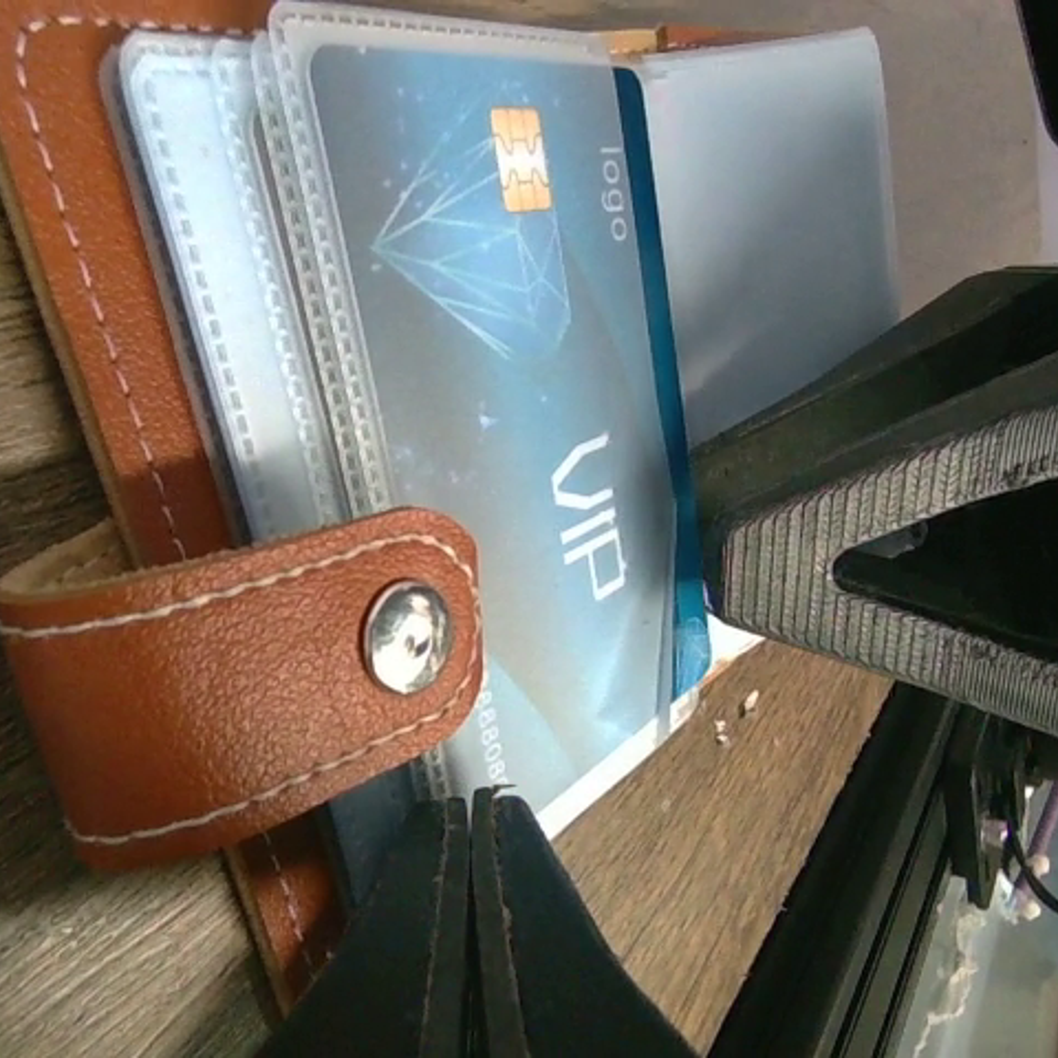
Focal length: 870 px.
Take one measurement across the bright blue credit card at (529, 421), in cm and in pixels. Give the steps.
Actual span: about 8.5 cm
Edges: (455, 53), (599, 761)
Apparent span = sqrt((599 - 455)^2 + (761 - 53)^2) = 722 px
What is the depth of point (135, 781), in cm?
6.0
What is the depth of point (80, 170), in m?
0.067
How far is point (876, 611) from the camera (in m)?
0.111
